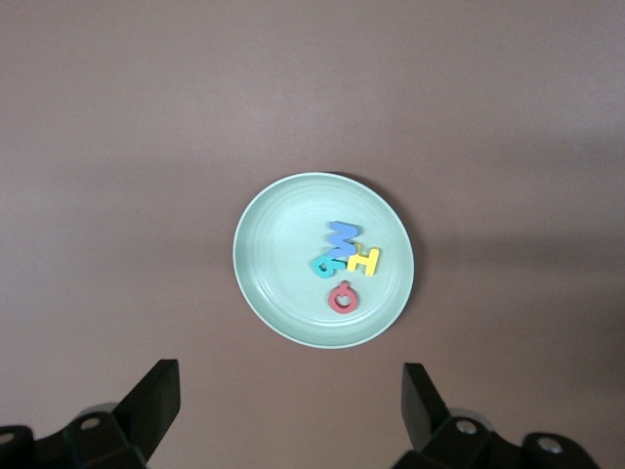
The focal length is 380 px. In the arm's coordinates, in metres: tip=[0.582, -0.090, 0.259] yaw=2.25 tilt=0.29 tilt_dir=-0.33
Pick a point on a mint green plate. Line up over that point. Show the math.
Mint green plate: at (283, 234)
Spot straight below the gripper: (365, 239)
Gap right in the image ≈ -0.093 m
Gap up in the image ≈ 0.002 m
Image right, in the arm's axes = (cos(yaw), sin(yaw)) = (cos(2.25), sin(2.25)) = (-0.628, 0.778)
Image up, in the arm's axes = (-sin(yaw), cos(yaw)) = (-0.778, -0.628)
Move = gap right × image right + gap up × image up = -0.093 × (-0.628, 0.778) + 0.002 × (-0.778, -0.628) = (0.057, -0.074) m
Target = tip + move = (0.582, -0.090) + (0.057, -0.074) = (0.639, -0.164) m
Distance to move = √(0.057² + (-0.074)²) = 0.093 m
Lined up to begin with (within 0.02 m)? 0.093 ≥ 0.02, so no
